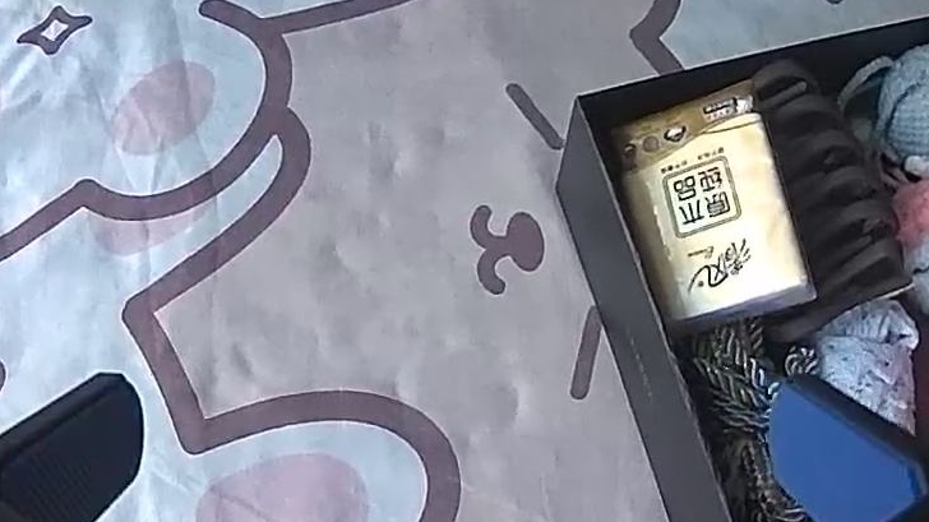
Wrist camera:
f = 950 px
In the image, the bear-print cloth at column 171, row 45 is, relative to the tan packet, on the left.
For the bear-print cloth at column 171, row 45 versus the tan packet in the camera frame, the vertical direction is up.
